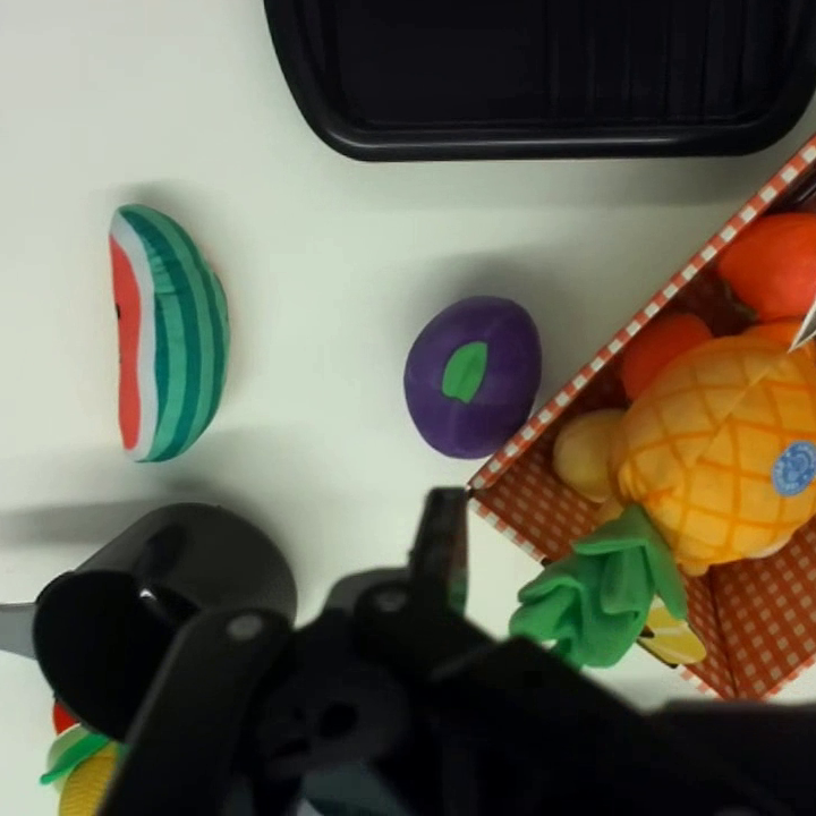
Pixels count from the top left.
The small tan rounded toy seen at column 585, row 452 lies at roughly 40.2 cm from the camera.
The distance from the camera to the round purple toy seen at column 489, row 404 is 39.3 cm.
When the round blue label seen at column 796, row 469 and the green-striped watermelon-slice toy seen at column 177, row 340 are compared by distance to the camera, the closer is the round blue label.
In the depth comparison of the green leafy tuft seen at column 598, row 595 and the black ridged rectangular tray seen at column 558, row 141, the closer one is the green leafy tuft.
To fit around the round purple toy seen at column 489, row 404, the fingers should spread 6.6 cm.
